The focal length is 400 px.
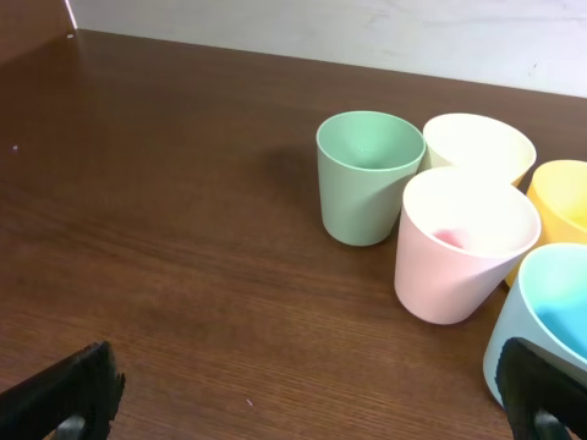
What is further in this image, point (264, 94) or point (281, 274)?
point (264, 94)

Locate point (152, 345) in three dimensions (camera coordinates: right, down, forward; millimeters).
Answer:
(-88, 79, 253)

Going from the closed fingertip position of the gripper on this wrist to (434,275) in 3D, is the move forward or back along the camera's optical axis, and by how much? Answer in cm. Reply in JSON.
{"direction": "forward", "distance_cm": 12.9}

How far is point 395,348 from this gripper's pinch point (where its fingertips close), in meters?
0.17

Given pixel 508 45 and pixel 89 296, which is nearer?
pixel 89 296

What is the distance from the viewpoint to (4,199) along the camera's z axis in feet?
1.16

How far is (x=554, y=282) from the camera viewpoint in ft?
0.70

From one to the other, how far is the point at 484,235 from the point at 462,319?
0.195 feet

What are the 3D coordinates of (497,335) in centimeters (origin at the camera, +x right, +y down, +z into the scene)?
(11.1, 6.3, 20.9)

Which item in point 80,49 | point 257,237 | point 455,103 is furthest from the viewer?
point 80,49

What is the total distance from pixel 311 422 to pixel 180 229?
0.598 feet

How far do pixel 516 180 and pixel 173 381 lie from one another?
255 mm

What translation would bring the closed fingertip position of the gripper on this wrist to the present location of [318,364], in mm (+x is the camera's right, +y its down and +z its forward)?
(12, 55, 148)

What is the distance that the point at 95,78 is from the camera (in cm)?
52.7

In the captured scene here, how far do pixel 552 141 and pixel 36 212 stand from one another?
526 mm

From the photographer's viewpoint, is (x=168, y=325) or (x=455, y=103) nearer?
(x=168, y=325)

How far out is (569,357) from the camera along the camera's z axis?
0.16 metres

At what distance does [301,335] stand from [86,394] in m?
0.18

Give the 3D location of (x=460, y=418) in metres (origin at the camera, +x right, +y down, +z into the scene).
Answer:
(0.095, 0.113, 0.219)

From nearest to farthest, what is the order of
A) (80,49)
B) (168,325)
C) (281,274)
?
(168,325) → (281,274) → (80,49)

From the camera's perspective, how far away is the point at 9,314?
268mm

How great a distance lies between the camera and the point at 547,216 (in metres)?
0.23

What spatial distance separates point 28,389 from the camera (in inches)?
2.82

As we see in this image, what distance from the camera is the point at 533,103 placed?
0.50 m

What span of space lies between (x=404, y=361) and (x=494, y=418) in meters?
0.06

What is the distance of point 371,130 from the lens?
30.3 cm

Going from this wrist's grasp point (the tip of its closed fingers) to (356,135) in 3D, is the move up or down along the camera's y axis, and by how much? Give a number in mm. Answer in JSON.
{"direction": "up", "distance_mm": 100}
